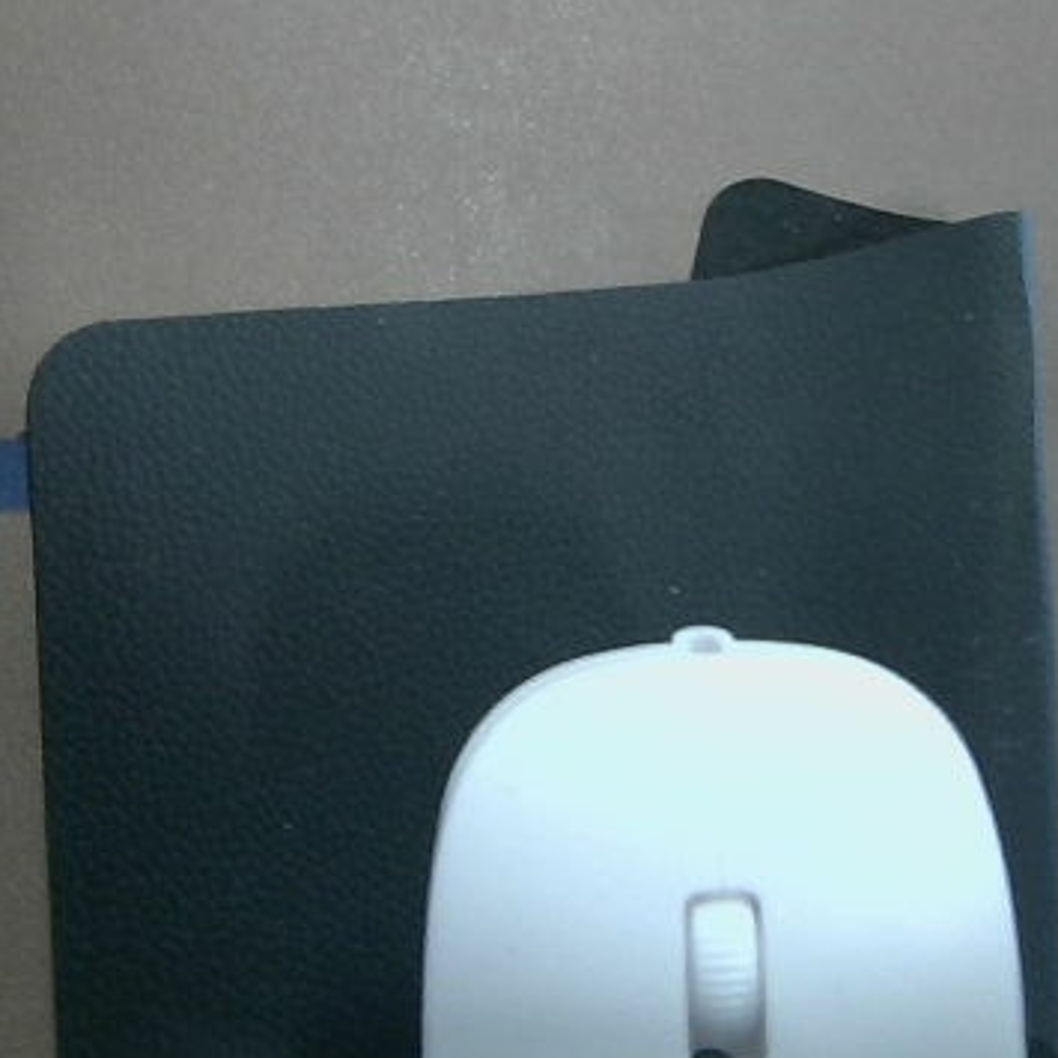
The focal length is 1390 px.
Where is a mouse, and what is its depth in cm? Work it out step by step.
Location: (719, 850)
Edge pixels: (436, 846), (999, 846)
Size in pixels = 999 - 436 = 563 px
True size: about 5.5 cm
Distance from the camera = focal length * true size / size in pixels = 1390 * 5.5 / 563 = 13.6 cm
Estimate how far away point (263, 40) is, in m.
0.214
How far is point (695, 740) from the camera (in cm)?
13.7
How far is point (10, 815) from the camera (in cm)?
17.3
